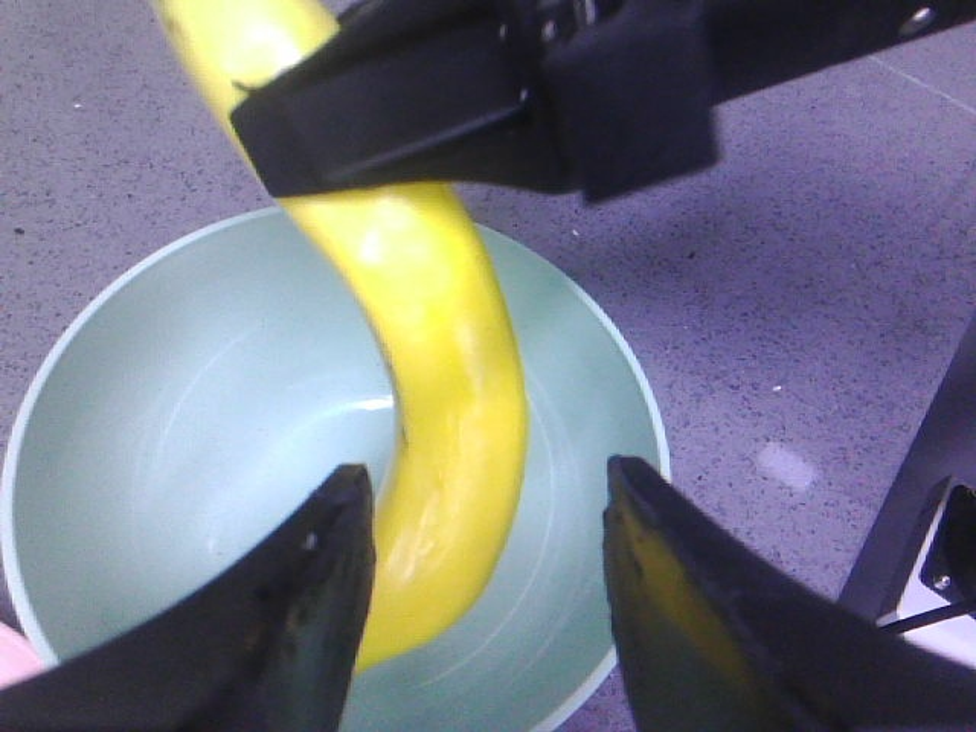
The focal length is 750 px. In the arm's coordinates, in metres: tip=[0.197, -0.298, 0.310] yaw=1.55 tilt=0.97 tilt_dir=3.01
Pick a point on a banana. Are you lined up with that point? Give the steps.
Banana: at (450, 414)
Spot straight below the gripper: (423, 651)
Gap right in the image ~ -0.002 m
Gap up in the image ~ 0.042 m
Image right, in the arm's axes = (cos(yaw), sin(yaw)) = (cos(1.55), sin(1.55)) = (0.021, 1.000)
Image up, in the arm's axes = (-sin(yaw), cos(yaw)) = (-1.000, 0.021)
Move = gap right * image right + gap up * image up = -0.002 * (0.021, 1.000) + 0.042 * (-1.000, 0.021) = (-0.042, -0.001) m
New position = tip + move = (0.197, -0.298) + (-0.042, -0.001) = (0.155, -0.299) m
Length of the move = sqrt((-0.042)**2 + (-0.001)**2) = 0.042 m
Lined up (within 0.02 m)? 0.042 >= 0.02, so no
